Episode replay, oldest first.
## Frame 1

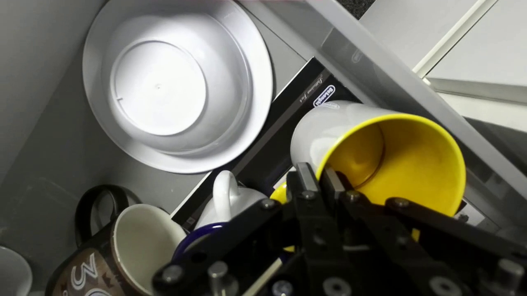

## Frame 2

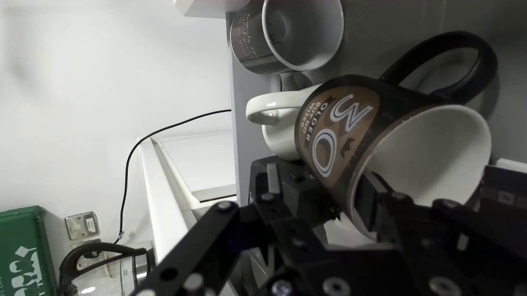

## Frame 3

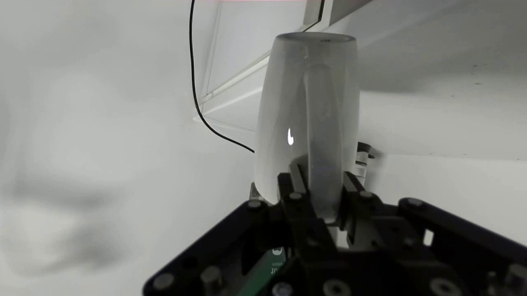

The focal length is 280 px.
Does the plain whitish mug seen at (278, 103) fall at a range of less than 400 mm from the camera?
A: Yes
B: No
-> A
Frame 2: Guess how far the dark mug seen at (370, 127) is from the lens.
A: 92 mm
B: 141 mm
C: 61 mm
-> B
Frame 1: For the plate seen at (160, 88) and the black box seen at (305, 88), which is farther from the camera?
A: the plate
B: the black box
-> B
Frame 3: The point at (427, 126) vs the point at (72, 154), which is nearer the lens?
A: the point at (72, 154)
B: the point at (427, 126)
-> B
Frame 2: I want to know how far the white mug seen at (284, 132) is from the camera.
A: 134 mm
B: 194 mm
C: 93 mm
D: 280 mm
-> D
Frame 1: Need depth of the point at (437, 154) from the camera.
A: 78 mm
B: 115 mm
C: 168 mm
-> C
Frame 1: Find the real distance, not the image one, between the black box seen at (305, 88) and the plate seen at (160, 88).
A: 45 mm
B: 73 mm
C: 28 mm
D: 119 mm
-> D
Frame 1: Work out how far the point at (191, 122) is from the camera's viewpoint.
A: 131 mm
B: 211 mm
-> B
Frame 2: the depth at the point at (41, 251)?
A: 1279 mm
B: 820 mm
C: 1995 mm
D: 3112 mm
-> B
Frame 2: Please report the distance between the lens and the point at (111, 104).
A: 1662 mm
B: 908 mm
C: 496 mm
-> B
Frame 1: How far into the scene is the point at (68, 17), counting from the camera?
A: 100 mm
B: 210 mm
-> B
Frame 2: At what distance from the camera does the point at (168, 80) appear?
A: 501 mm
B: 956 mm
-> B
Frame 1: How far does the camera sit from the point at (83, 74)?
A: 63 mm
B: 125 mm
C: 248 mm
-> C
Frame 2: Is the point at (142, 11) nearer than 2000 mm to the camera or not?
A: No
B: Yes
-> B
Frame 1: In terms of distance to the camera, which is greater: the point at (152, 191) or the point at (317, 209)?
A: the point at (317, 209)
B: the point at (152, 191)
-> B
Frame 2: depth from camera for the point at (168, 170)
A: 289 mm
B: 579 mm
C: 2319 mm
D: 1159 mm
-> B
